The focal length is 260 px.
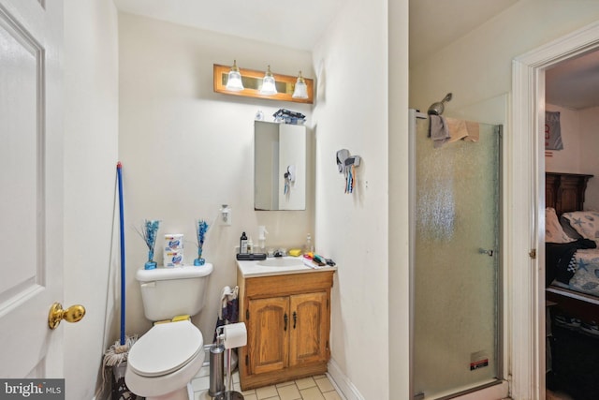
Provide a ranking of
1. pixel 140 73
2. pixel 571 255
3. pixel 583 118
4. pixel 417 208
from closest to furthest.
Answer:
pixel 417 208
pixel 140 73
pixel 571 255
pixel 583 118

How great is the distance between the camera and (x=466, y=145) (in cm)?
176

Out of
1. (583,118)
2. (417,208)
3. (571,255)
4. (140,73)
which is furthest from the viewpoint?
(583,118)

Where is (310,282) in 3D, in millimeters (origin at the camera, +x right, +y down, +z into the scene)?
(79, 606, 1901)

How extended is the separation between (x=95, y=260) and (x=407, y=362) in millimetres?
1819

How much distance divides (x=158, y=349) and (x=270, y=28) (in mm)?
2406

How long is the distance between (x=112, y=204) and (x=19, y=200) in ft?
4.81

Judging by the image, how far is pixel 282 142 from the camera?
2.30 m

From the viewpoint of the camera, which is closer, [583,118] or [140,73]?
[140,73]

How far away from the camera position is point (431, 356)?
1659 mm

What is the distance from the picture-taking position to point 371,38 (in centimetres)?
150

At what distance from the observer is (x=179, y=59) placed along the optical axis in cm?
211

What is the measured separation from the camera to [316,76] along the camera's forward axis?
2.35 m

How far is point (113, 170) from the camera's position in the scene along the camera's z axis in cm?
184

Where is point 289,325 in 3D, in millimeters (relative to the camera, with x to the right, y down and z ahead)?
(-70, 899, 1854)

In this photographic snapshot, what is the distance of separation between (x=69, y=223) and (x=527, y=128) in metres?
2.66

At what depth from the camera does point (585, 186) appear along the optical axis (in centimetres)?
353

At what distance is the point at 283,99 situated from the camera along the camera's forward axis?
228 centimetres

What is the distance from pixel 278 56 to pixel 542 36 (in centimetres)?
189

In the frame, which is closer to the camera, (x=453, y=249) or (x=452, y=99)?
(x=453, y=249)

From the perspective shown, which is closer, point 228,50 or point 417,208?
point 417,208

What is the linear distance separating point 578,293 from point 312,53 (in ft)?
10.5

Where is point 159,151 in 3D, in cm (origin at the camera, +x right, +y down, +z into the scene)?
(-111, -39, 205)
